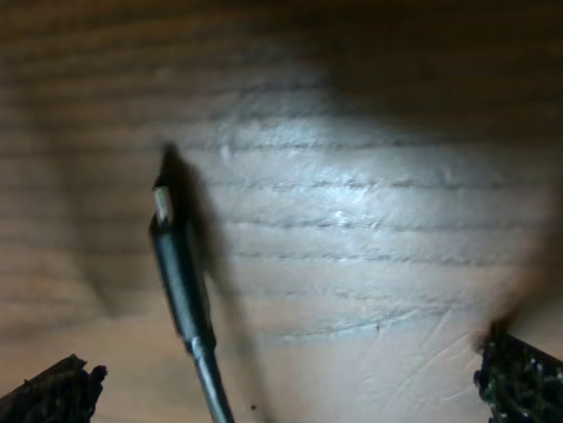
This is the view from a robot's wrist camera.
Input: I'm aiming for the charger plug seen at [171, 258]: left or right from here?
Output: left
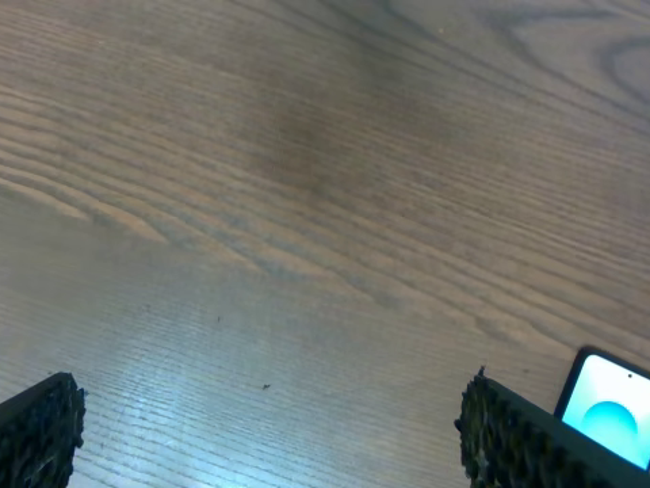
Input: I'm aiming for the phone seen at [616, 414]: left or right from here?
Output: right
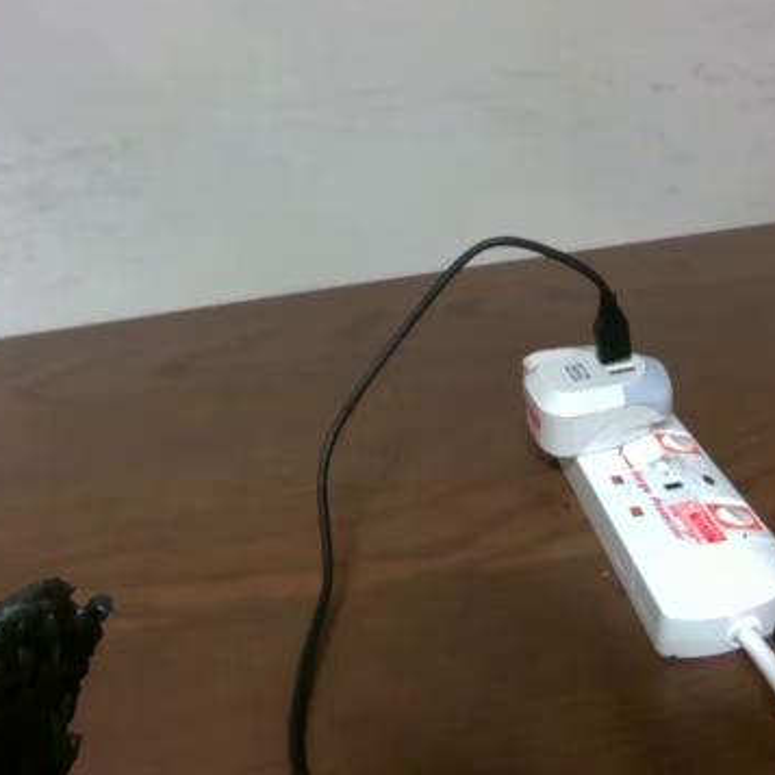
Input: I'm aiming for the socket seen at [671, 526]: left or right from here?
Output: right
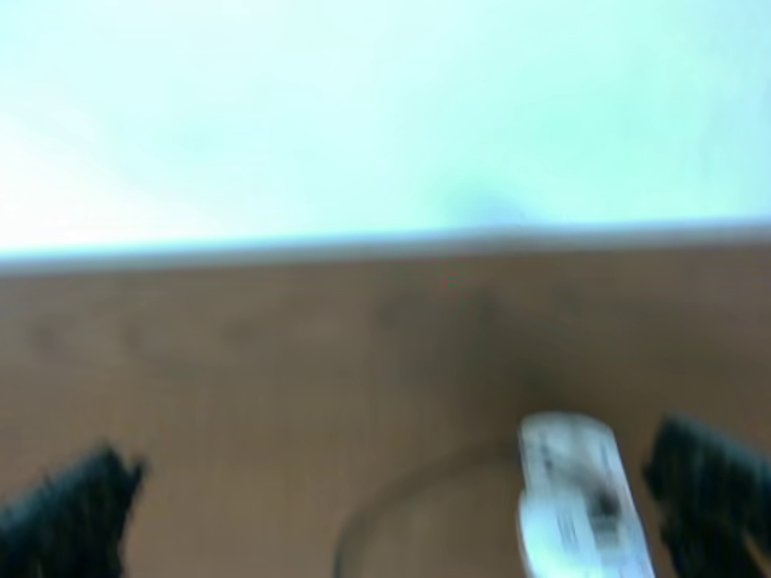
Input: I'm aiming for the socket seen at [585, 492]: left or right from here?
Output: right
